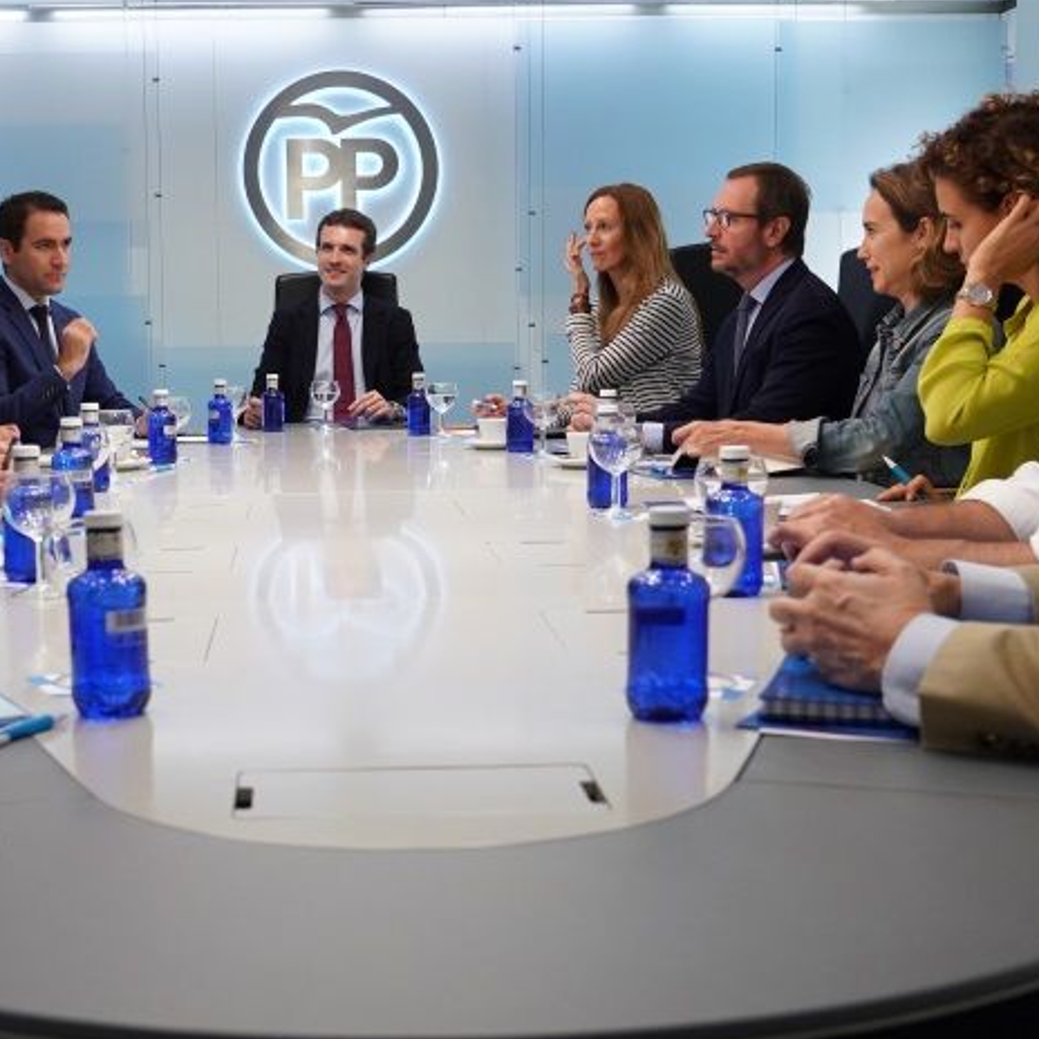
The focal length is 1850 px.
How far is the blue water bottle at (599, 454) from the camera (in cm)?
324.6
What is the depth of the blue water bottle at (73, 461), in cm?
340.4
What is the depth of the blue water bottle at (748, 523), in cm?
245.9
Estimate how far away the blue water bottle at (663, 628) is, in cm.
165.8
